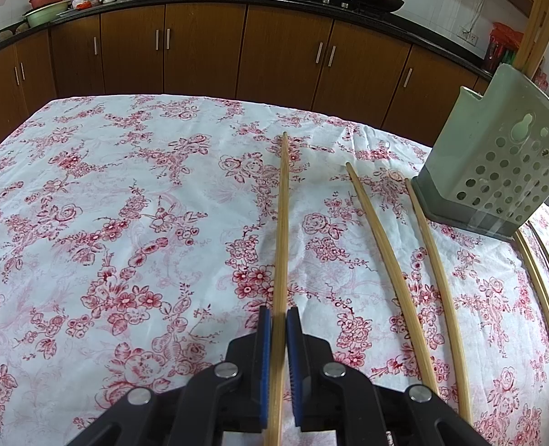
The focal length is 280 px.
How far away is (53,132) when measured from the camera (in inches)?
8.15

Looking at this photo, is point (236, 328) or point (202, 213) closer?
point (236, 328)

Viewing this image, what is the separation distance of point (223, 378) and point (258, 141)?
0.635ft

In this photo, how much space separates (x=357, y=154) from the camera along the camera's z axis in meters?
0.241

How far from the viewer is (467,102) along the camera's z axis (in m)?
0.152

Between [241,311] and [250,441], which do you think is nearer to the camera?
[250,441]

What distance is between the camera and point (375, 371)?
11.0 cm

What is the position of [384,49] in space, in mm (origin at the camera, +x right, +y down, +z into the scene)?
(474, -773, 985)

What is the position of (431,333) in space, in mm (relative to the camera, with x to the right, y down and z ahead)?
(87, 59, 127)

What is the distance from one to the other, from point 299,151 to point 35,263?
0.207 m

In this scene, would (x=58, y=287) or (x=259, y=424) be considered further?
(x=58, y=287)

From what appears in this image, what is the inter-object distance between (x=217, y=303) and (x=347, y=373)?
0.235ft

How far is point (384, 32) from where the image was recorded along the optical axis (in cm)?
92.8

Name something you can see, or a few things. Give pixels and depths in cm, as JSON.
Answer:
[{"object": "pale green perforated utensil holder", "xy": [505, 171], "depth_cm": 15.4}]

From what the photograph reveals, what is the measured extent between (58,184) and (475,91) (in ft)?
5.195

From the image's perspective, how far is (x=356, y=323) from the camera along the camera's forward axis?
127mm

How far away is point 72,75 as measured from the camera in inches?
41.92

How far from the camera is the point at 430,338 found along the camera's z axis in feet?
0.411
